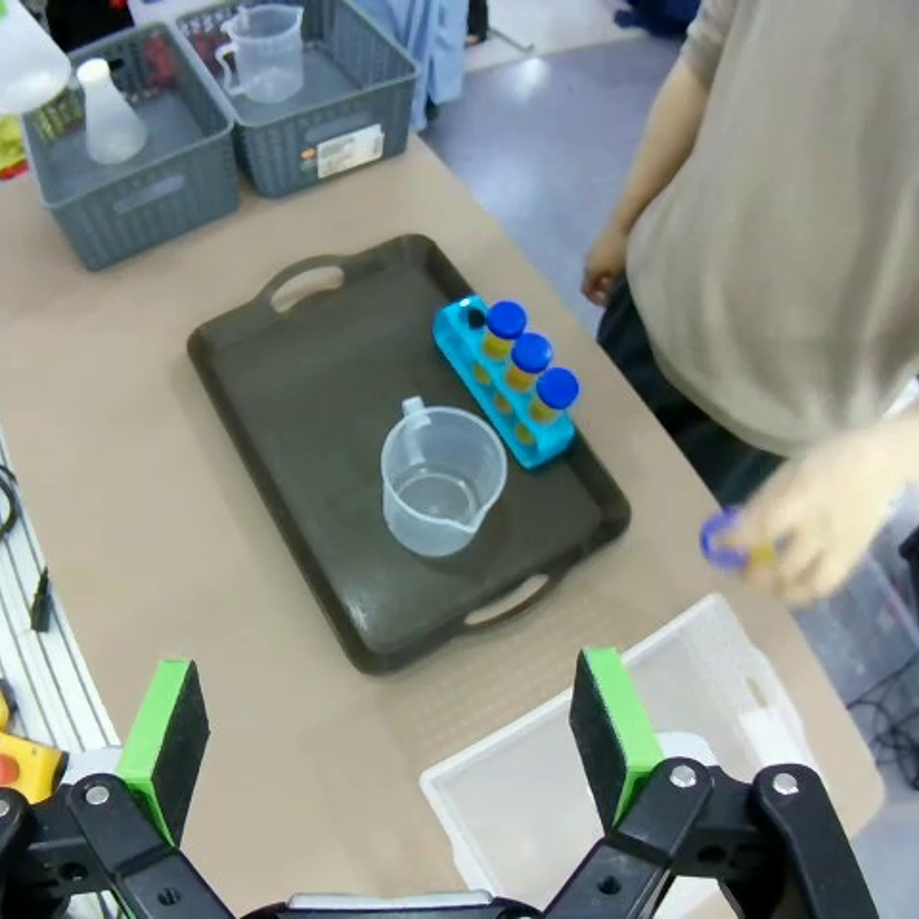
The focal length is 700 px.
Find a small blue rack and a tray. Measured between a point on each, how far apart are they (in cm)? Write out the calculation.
Small blue rack: pixel (460, 339), depth ≈ 64.3 cm
Tray: pixel (311, 378), depth ≈ 68.4 cm
Gap in the image plane ≈ 14.7 cm
Depth gap = 68.4 - 64.3 = 4.1 cm
Total distance = √(gap in the image plane² + depth gap²) = √(14.7² + 4.1²) = 15.3 cm
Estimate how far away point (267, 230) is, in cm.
76.6
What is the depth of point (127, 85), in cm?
82.3
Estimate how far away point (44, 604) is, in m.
0.719
